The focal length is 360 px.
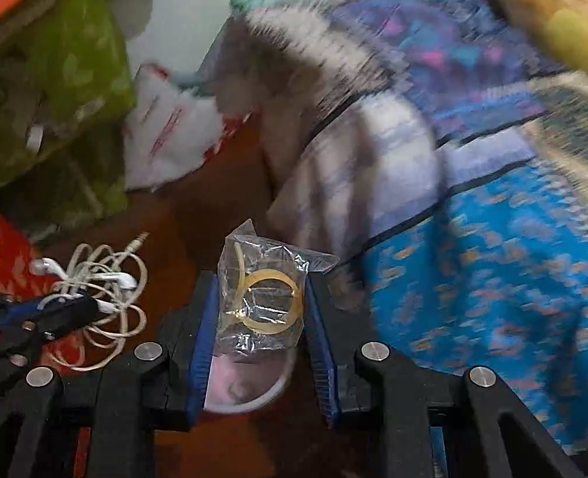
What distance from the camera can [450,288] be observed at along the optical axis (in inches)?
10.10

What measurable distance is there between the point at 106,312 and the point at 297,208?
8.33 inches

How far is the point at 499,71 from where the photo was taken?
0.316 meters

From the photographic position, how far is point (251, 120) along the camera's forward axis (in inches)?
39.35

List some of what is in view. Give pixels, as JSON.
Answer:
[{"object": "white bin", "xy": [259, 396]}, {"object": "yellow-orange pillow", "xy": [574, 7]}, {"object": "bed", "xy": [557, 305]}]

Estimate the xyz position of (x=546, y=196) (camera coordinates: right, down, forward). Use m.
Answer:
(0.219, -0.028, 0.252)

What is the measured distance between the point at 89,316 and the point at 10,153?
550 mm

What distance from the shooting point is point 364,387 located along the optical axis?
0.077 m

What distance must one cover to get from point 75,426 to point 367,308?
261mm

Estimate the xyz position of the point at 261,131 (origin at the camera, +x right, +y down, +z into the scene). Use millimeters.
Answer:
(-42, -142, 460)

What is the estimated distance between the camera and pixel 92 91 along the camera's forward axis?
1.628 feet

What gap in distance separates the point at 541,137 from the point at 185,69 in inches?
40.10

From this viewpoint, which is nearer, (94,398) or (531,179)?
(94,398)

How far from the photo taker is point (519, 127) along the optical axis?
0.975 feet

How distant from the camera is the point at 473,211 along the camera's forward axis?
25.5 centimetres

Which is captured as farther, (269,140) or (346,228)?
(269,140)

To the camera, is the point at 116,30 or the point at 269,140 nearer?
the point at 269,140

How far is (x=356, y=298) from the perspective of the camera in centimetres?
33.5
